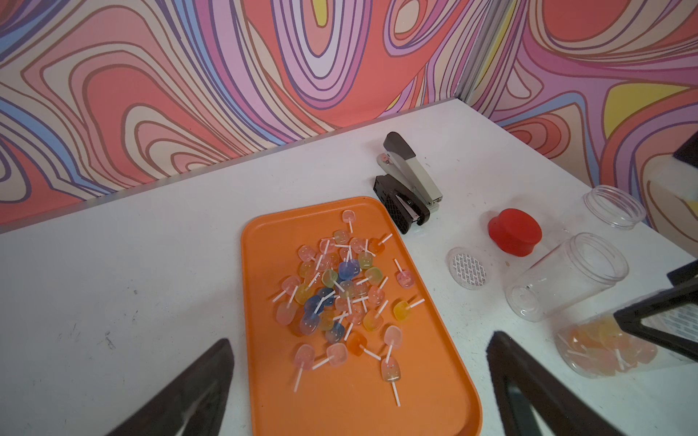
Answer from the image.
When the wrist drifts left in the image from above the jar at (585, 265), is it going toward or away from the stapler?

Toward.

Would the red lid be on the left or right hand side of a person looking over the camera's shoulder?

Right.

If this shot were printed on clear film and looked at from the back, would the stapler appear on the right or left of the red lid?

Right.

To make the centring error on the jar worse, should the camera be rotated left or right?

Left.

Making a collage where they overlap and the real depth order is kept, which of the jar or the stapler goes in front?

The jar.

Suppose one were moved onto the camera's line of sight to the other, both keeping their distances. Which of the stapler or the jar would do the blocking?

The jar.

